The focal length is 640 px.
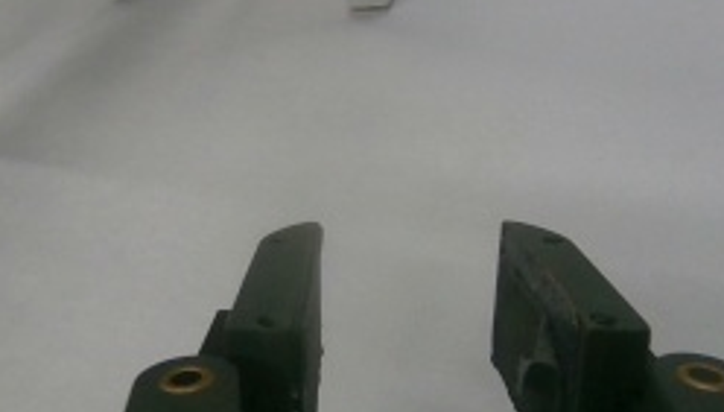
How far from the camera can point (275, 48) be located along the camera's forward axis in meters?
0.244

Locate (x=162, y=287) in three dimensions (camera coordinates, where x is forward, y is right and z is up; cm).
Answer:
(18.2, -5.8, -2.4)

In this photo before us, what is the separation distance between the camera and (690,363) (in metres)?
0.072

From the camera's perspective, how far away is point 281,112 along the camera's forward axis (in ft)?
0.718

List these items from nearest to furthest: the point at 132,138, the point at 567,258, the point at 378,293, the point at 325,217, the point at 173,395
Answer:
the point at 173,395 → the point at 567,258 → the point at 378,293 → the point at 325,217 → the point at 132,138

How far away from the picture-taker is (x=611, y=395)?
7.3 centimetres

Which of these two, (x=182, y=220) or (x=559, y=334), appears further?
(x=182, y=220)

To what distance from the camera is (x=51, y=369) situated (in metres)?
0.172

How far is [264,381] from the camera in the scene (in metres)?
0.073

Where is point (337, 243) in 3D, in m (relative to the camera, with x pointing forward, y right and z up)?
(0.177, -0.007, -0.011)

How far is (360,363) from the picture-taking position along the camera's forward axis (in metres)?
0.152

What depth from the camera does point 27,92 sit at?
10.57 inches

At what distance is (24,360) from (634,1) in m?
0.220

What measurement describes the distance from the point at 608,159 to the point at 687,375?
113 mm

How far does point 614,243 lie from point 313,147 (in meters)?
0.095

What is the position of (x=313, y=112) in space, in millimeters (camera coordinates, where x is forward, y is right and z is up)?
(215, -16, 31)

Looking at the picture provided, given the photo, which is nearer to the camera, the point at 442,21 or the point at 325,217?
the point at 325,217

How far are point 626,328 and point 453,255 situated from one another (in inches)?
3.70

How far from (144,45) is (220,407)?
23.7 cm

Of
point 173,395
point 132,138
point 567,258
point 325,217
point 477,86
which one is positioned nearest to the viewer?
point 173,395

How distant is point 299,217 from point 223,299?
0.032m

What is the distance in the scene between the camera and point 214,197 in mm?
200

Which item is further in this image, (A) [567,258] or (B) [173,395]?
(A) [567,258]
